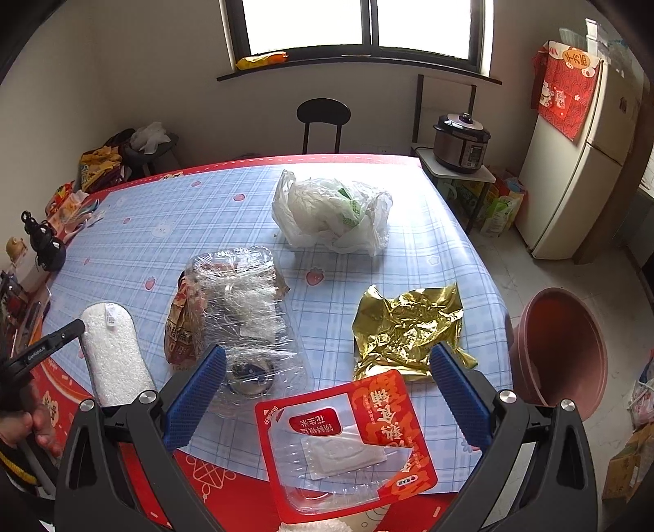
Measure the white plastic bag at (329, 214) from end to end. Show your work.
Physical size ≈ 17.3 cm
Endpoints: (271, 205), (386, 224)
Size in the image = √((386 - 271)² + (224 - 205)²) = 117 px
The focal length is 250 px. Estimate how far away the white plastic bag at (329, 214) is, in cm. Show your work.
Depth = focal length × physical size / size in the image = 250 × 17.3 / 117 = 37.0 cm
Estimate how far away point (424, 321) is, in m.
0.281
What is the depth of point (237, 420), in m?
0.238
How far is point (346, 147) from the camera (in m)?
1.348
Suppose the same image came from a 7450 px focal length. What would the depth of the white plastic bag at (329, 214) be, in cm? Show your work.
Depth = focal length × physical size / size in the image = 7450 × 17.3 / 117 = 1101.6 cm
